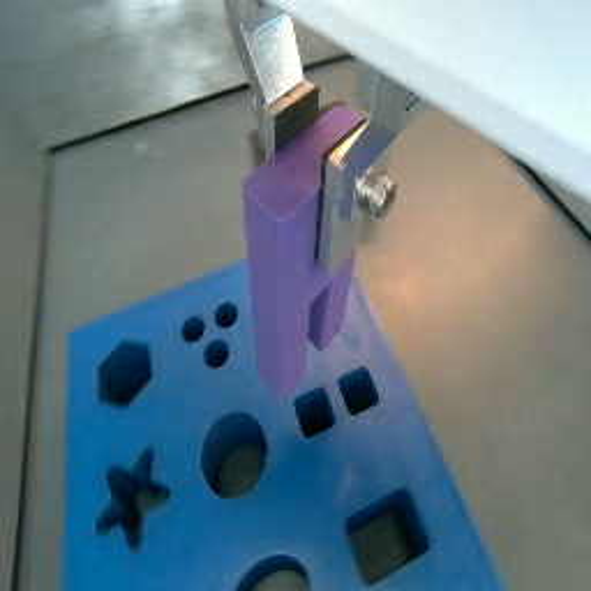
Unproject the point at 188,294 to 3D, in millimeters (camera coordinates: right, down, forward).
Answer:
(-82, -2, 296)

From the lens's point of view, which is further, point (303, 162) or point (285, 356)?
point (285, 356)

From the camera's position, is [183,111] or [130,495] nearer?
[130,495]

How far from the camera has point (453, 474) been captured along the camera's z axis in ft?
0.882

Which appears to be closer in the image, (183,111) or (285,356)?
(285,356)

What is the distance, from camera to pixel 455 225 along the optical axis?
0.382 meters

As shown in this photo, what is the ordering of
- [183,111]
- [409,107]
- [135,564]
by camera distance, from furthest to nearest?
[183,111] → [135,564] → [409,107]

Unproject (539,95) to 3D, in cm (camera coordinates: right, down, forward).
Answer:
(4.4, -2.6, 6.2)

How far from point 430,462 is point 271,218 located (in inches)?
6.64

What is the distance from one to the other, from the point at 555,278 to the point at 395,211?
0.159 m

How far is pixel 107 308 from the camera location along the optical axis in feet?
1.164

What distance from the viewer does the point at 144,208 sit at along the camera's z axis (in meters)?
0.418

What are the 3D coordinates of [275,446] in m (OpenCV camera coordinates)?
(-0.008, 0.073, 0.235)

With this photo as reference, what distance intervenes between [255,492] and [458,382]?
185 millimetres

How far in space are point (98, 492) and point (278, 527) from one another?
0.116 metres

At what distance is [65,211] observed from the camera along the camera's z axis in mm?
424

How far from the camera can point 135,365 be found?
292 millimetres

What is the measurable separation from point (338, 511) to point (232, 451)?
3.84 inches

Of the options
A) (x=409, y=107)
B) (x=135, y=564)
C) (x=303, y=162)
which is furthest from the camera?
(x=135, y=564)

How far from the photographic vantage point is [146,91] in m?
0.489

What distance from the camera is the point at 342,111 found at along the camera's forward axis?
14.9 cm

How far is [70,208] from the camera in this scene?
426 millimetres
